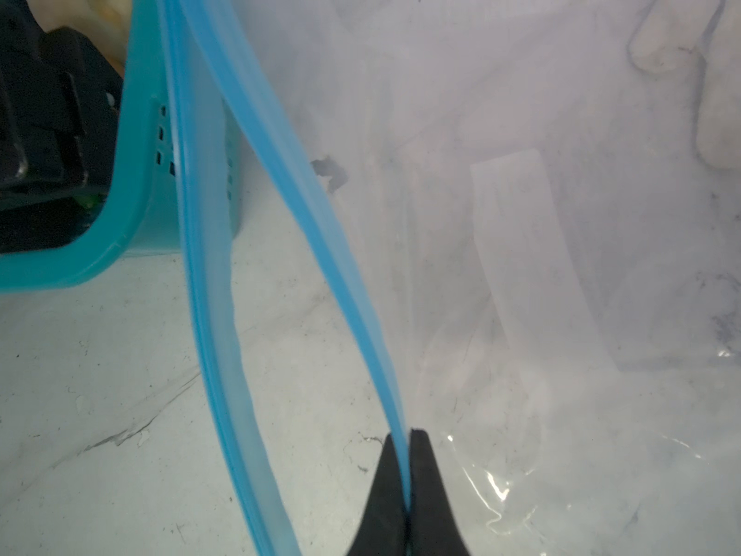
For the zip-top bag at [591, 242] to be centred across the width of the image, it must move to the left.
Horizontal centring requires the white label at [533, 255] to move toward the left.
